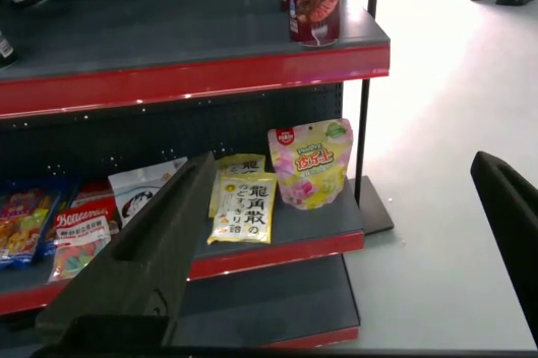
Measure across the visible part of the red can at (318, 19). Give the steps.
Physical span: about 5.9 cm
Endpoints: (290, 19), (340, 19)
Apparent span = 340 - 290 = 50 px
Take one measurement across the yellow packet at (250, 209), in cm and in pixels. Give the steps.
Physical span: about 11.9 cm
Endpoints: (218, 206), (271, 211)
Apparent span = sqrt((271 - 218)^2 + (211 - 206)^2) = 53 px
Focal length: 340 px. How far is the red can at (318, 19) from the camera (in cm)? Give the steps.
Distance from the camera = focal length * physical span / apparent span = 340 * 5.9 / 50 = 40.1 cm
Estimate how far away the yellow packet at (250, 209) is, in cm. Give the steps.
Distance from the camera = focal length * physical span / apparent span = 340 * 11.9 / 53 = 76.3 cm
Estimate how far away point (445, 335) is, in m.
1.11
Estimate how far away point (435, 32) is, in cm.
258.4
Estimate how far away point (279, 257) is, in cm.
71.9
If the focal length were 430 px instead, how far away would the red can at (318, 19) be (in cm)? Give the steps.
Distance from the camera = focal length * physical span / apparent span = 430 * 5.9 / 50 = 50.7 cm
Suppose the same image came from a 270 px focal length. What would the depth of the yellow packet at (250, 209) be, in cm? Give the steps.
Distance from the camera = focal length * physical span / apparent span = 270 * 11.9 / 53 = 60.6 cm
